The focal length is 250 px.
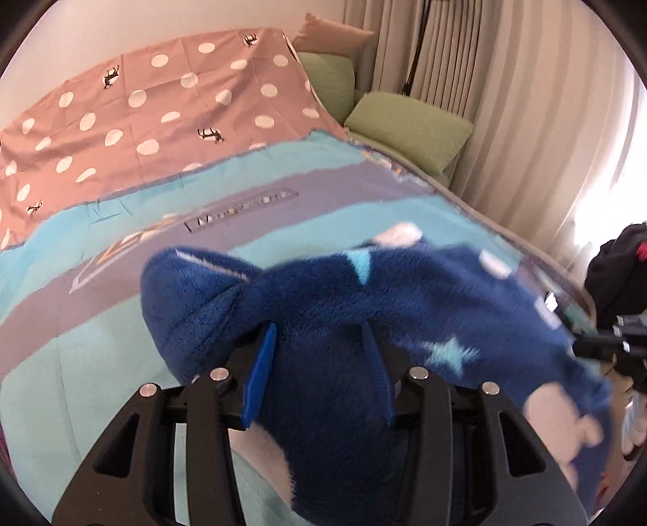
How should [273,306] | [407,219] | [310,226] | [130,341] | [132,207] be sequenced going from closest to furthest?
[273,306] < [130,341] < [310,226] < [407,219] < [132,207]

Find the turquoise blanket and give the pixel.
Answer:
(73, 364)

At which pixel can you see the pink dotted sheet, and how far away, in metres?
[154,121], 0.555 metres

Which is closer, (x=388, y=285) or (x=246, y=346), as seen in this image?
(x=246, y=346)

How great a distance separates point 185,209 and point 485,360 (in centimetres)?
50.5

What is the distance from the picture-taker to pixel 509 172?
813 mm

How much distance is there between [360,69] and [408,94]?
0.34m

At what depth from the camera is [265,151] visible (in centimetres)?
60.9

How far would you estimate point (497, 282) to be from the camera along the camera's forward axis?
0.15 m

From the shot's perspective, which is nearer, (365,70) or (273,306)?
(273,306)

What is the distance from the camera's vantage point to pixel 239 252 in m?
0.25

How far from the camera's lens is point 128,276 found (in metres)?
0.21

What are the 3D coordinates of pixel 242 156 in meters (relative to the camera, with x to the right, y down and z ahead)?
(-0.206, -0.281, 0.585)

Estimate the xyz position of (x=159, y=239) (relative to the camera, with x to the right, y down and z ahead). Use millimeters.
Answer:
(-205, -30, 267)

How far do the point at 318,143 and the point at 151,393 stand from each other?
681 millimetres

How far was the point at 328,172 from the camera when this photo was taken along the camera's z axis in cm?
47.9

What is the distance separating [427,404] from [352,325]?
56 millimetres

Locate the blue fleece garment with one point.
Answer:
(404, 300)

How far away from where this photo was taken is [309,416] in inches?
3.41

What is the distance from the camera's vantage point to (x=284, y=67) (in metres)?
0.79
